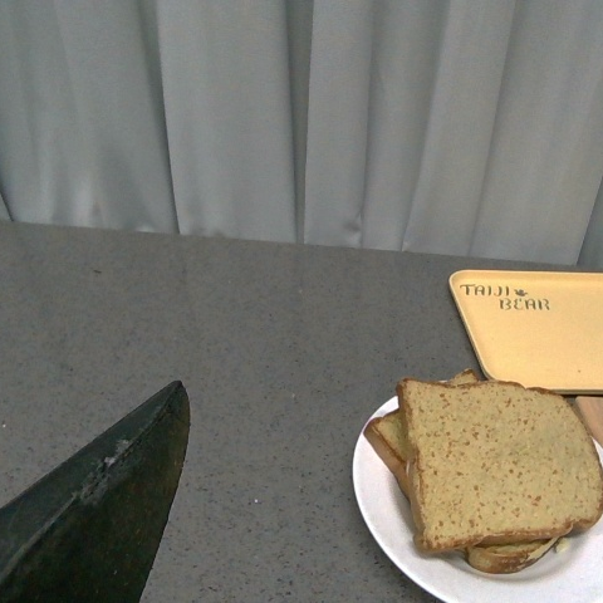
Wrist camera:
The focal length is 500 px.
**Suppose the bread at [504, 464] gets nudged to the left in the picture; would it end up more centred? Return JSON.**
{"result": "yes"}

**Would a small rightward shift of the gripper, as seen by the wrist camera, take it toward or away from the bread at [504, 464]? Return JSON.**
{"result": "toward"}

